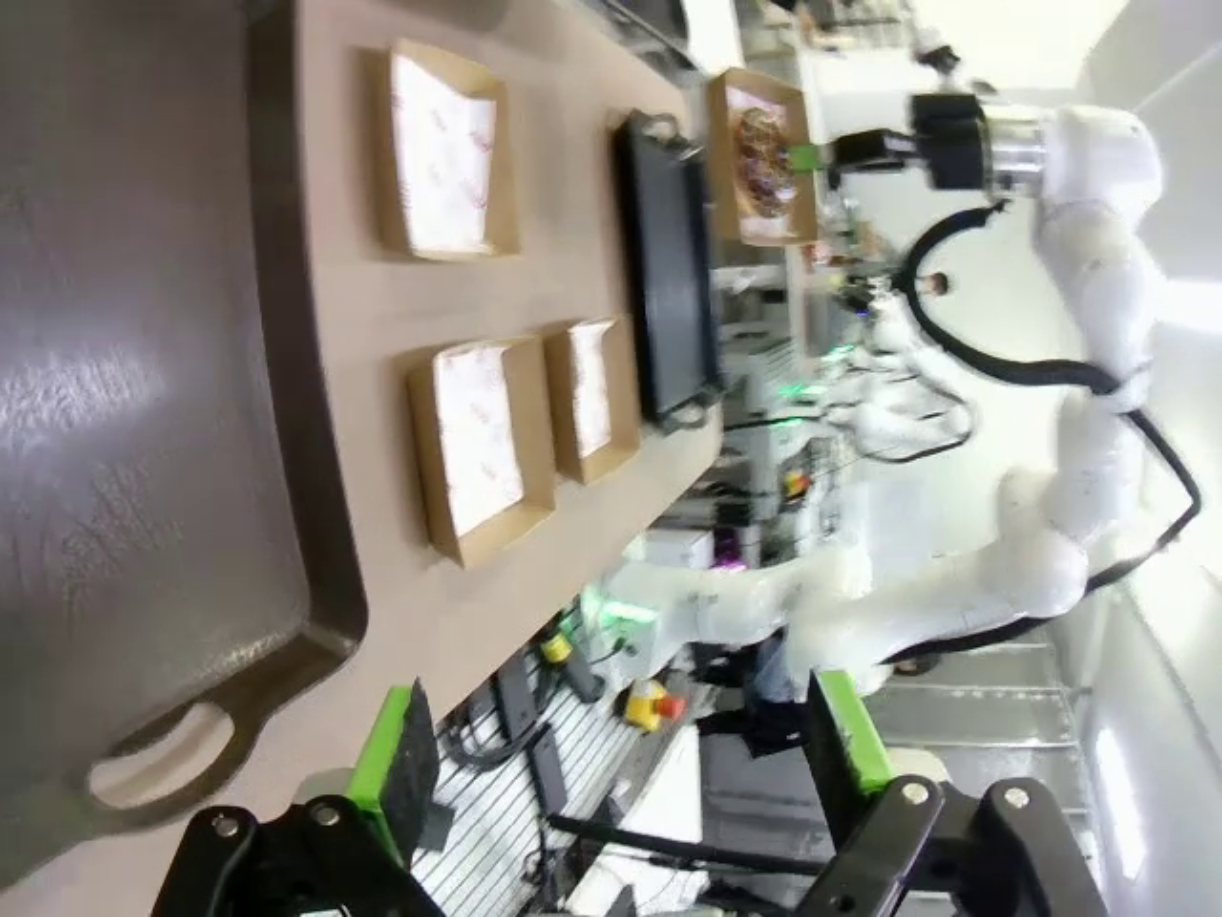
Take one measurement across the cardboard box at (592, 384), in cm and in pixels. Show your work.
True size ≈ 14.6 cm
Edges: (587, 322), (601, 476)
Apparent size = sqrt((601 - 587)^2 + (476 - 322)^2) = 155 px
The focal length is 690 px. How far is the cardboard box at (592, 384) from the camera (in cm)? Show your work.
Distance = focal length * true size / apparent size = 690 * 14.6 / 155 = 65.0 cm
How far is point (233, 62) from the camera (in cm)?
27.5
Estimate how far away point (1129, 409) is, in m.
0.503
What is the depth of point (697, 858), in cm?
66.9
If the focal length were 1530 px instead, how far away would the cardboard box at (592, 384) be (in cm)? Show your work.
Distance = focal length * true size / apparent size = 1530 * 14.6 / 155 = 144.1 cm
